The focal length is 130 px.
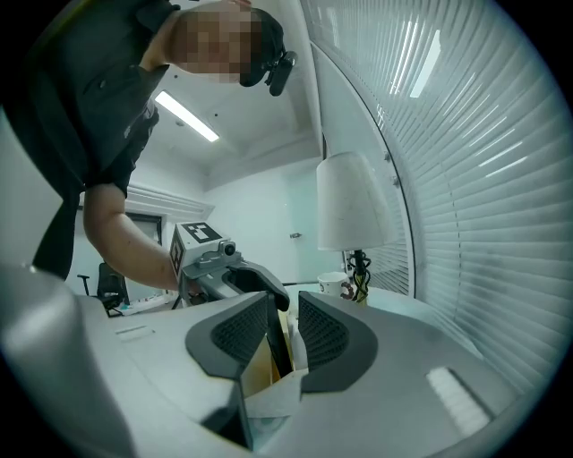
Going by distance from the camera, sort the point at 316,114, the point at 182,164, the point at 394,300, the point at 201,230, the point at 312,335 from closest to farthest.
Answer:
the point at 312,335
the point at 201,230
the point at 394,300
the point at 316,114
the point at 182,164

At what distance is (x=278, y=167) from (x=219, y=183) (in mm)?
1623

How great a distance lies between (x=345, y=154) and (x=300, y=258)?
2.383 metres

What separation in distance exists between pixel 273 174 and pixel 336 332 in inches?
117.48

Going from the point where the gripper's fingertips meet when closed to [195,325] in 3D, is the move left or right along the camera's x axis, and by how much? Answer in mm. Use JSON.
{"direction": "left", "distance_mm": 39}

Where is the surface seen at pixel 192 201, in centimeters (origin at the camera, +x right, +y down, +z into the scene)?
(-205.1, -57.1, 262.2)

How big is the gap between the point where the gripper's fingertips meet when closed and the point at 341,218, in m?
0.162

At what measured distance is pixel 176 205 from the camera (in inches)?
98.41

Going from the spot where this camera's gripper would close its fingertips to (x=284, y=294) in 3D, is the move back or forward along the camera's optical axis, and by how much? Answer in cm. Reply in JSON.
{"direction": "forward", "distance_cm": 4.9}

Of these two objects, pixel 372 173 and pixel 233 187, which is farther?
pixel 233 187

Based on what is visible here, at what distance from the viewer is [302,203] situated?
2.551m

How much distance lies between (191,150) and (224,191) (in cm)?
132.2

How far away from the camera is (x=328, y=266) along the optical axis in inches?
92.03

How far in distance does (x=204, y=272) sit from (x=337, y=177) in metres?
0.258

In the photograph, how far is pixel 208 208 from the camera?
3189 millimetres

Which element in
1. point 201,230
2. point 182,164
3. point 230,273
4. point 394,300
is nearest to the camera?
point 230,273

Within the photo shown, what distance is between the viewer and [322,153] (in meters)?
2.229

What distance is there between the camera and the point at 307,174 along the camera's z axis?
8.428ft

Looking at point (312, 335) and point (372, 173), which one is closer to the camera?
point (312, 335)

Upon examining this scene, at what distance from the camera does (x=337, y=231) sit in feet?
0.716

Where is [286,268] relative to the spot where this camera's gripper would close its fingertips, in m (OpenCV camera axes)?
(0.014, 0.750, 2.444)

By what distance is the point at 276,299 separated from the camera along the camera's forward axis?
0.155 m

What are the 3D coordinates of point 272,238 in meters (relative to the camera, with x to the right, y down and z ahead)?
(-0.260, 0.218, 2.668)

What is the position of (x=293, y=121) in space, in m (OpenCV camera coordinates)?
(0.161, -2.279, 2.452)

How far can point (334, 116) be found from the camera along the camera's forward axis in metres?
0.894

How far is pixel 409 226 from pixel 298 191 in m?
2.357

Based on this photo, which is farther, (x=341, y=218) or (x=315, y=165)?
(x=315, y=165)
